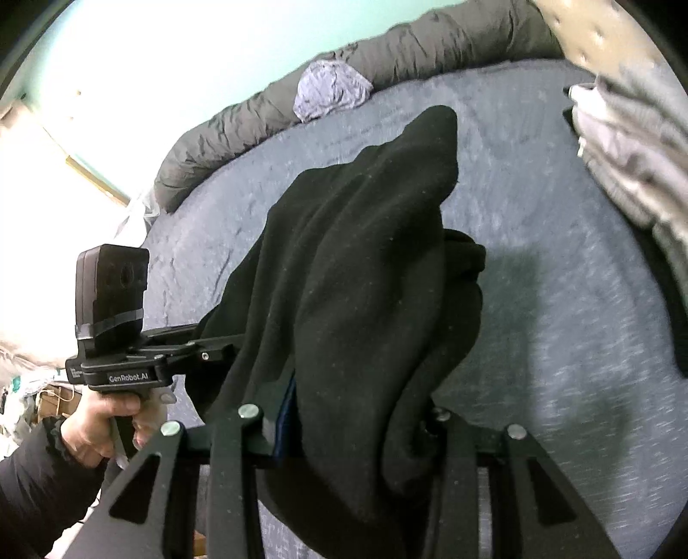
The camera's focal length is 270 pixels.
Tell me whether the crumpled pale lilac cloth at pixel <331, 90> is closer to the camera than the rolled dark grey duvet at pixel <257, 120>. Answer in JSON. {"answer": true}
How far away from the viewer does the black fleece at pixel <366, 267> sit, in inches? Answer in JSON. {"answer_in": 3.4}
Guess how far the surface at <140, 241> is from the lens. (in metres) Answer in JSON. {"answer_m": 1.112}
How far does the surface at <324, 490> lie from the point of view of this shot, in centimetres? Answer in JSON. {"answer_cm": 7.1}
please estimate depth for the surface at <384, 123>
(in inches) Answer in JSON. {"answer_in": 20.1}
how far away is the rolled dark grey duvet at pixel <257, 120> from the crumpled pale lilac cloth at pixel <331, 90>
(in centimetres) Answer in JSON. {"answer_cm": 31.3}
